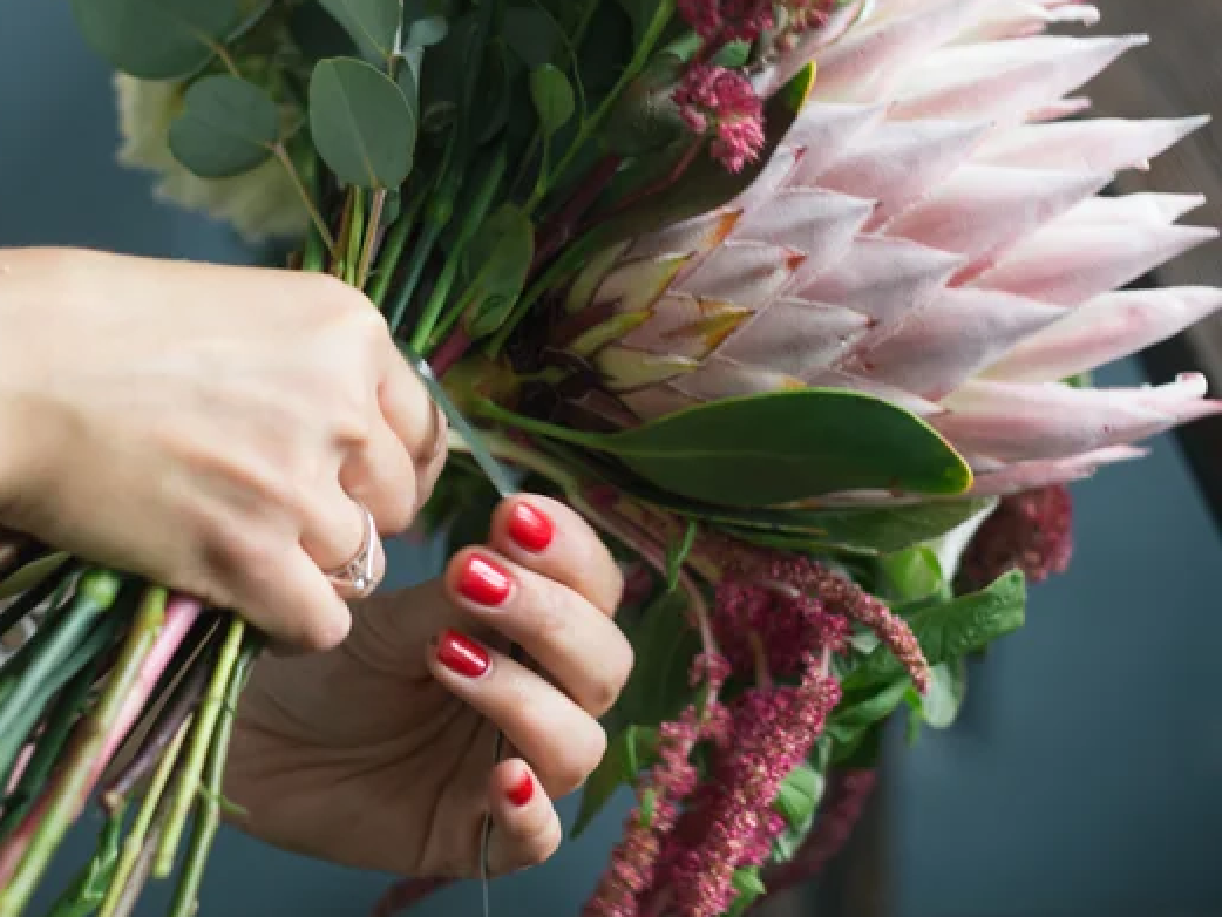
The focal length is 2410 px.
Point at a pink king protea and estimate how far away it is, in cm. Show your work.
Pixel: (929, 238)
Endpoints: (582, 350), (1202, 120)
Span in pixels = sqrt((1202 - 582)^2 + (350 - 120)^2) = 661 px
Real span: about 13.1 cm
Depth = focal length * real span / span in pixels = 2410 * 13.1 / 661 = 47.8 cm
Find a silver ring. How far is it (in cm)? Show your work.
Pixel: (362, 561)
Endpoints: (350, 599), (369, 510)
Span in pixels = sqrt((369 - 350)^2 + (599 - 510)^2) = 91 px
Real span: about 1.8 cm
Depth = focal length * real span / span in pixels = 2410 * 1.8 / 91 = 47.7 cm
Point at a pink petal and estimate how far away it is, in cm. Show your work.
Pixel: (1063, 416)
Endpoints: (934, 425), (1220, 404)
Span in pixels = sqrt((1220 - 934)^2 + (425 - 404)^2) = 287 px
Real span: about 5.7 cm
Depth = focal length * real span / span in pixels = 2410 * 5.7 / 287 = 47.9 cm
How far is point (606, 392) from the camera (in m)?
0.506
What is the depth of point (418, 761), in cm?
61.9
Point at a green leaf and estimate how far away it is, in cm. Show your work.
Pixel: (786, 451)
Endpoints: (561, 437), (965, 465)
Span in pixels = sqrt((965 - 561)^2 + (465 - 437)^2) = 405 px
Real span: about 7.9 cm
Depth = focal length * real span / span in pixels = 2410 * 7.9 / 405 = 47.0 cm
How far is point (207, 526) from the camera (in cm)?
44.9
